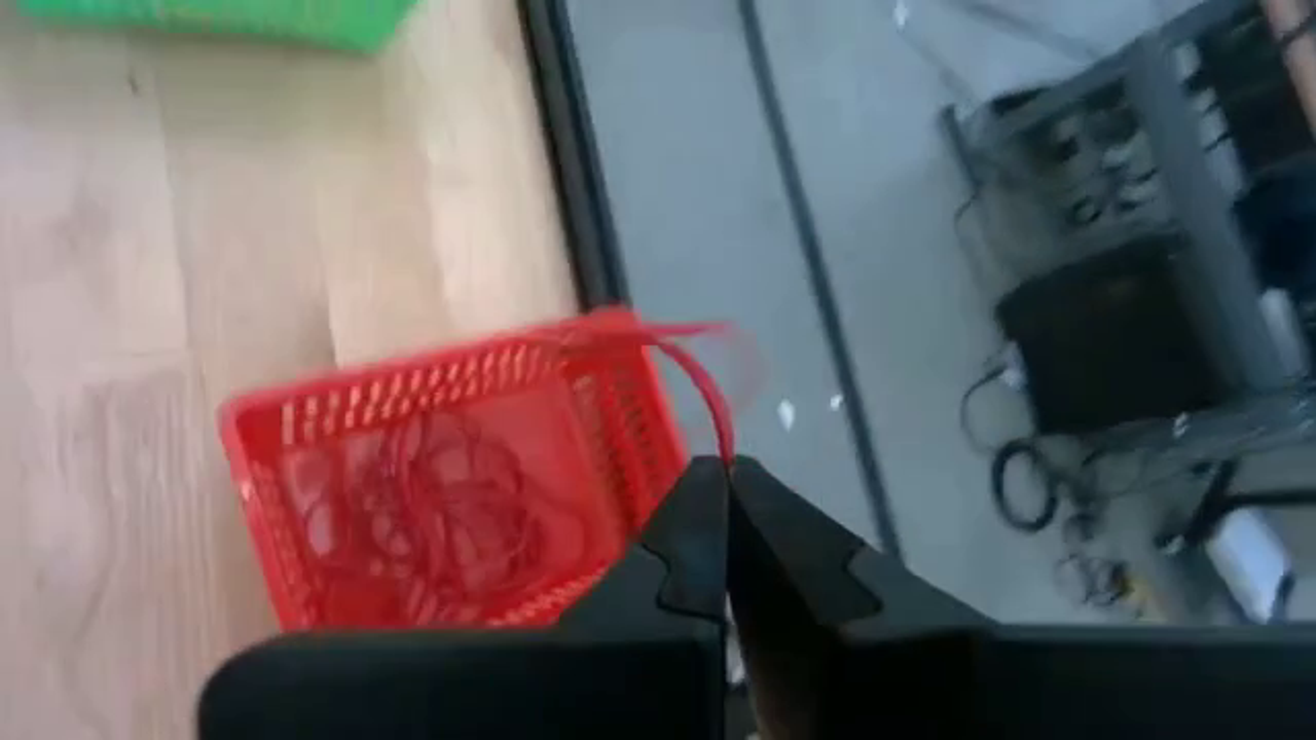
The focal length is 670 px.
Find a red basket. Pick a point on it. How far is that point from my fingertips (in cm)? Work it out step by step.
Where the fingertips would meet: at (726, 486), depth: about 10.9 cm
Red basket: at (455, 473), depth: about 27.6 cm
Forward = object depth - fingertip depth = 27.6 - 10.9 = 16.7 cm
Right of the fingertips: about -9.6 cm
Down from the fingertips: about 2.3 cm
Total distance = sqrt(forward^2 + right^2 + down^2) = sqrt(16.7^2 + (-9.6)^2 + 2.3^2) = 19.4 cm
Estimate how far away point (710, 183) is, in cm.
157.3
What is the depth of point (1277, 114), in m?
1.744
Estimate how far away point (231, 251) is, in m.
0.253
